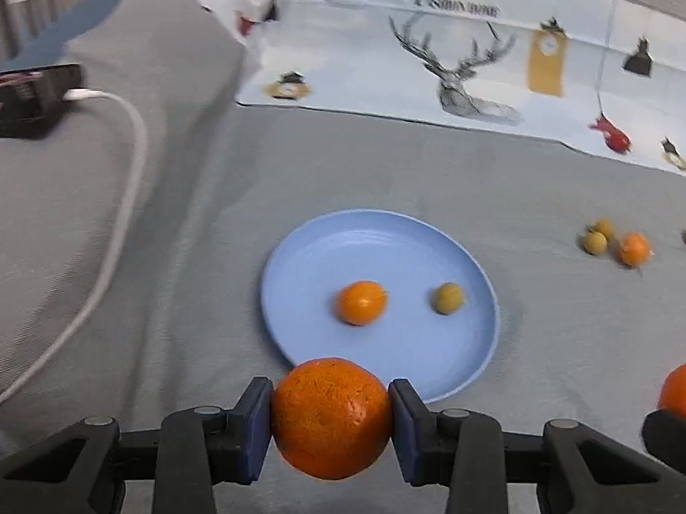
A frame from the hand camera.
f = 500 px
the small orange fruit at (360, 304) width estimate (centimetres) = 3.8
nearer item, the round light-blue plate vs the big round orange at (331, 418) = big round orange
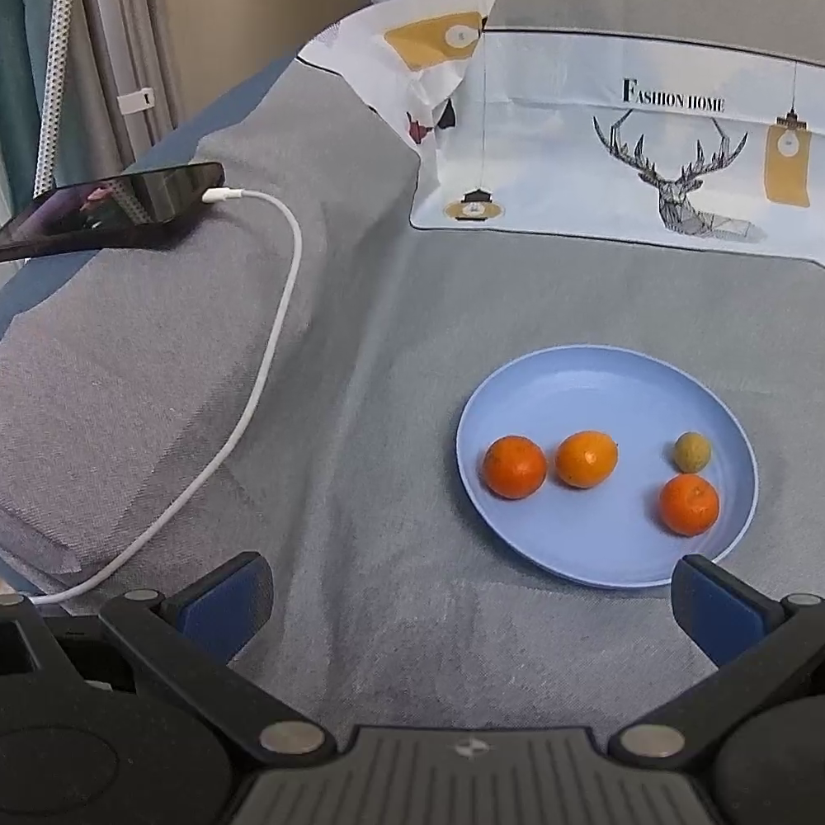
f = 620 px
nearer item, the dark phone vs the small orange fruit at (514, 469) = dark phone
